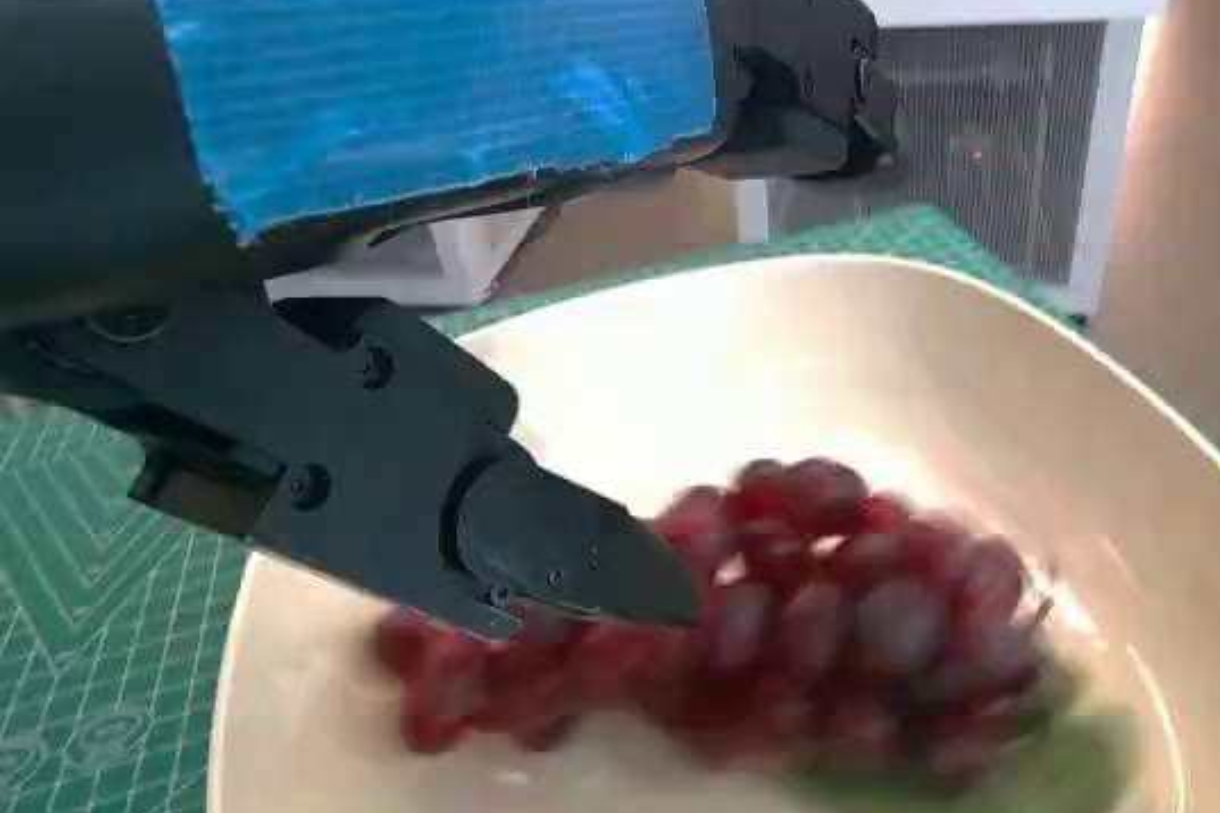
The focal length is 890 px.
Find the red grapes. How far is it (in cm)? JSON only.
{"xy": [771, 646], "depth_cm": 19.2}
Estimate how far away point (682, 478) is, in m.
0.295
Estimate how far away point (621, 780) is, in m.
0.209
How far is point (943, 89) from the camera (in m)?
1.427
